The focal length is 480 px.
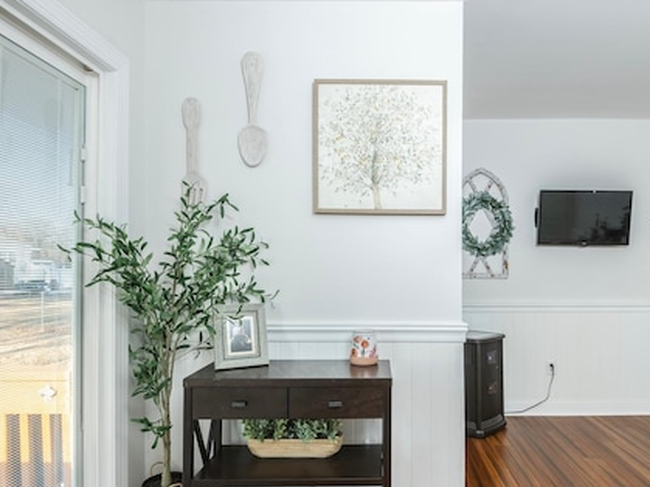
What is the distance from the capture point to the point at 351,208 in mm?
2278

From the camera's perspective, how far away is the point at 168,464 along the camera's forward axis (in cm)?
208

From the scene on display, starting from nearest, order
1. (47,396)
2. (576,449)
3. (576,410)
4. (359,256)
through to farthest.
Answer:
(47,396) → (359,256) → (576,449) → (576,410)

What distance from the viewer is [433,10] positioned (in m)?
2.28

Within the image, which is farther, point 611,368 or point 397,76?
point 611,368

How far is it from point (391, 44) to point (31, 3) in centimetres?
142

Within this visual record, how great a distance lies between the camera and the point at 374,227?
7.48 feet

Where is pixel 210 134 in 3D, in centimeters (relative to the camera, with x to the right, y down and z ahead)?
(-54, -52, 238)

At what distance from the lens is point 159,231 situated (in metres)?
2.39

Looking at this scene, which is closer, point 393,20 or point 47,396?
point 47,396

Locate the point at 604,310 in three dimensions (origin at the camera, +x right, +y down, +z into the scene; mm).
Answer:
(2382, 574, 3824)

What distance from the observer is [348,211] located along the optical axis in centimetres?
228

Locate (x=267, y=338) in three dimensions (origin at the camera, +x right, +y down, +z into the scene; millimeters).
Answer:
(-261, 449, 2255)

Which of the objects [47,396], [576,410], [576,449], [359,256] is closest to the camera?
[47,396]

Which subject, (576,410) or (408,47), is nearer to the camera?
(408,47)

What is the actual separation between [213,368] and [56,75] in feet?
4.31

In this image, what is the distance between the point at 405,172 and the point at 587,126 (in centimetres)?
258

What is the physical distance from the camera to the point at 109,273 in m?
2.12

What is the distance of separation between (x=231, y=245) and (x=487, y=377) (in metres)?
2.33

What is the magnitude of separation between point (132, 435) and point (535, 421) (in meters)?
2.99

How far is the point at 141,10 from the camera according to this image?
242 cm

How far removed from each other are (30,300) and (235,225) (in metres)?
0.87

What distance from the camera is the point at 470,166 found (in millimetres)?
4018
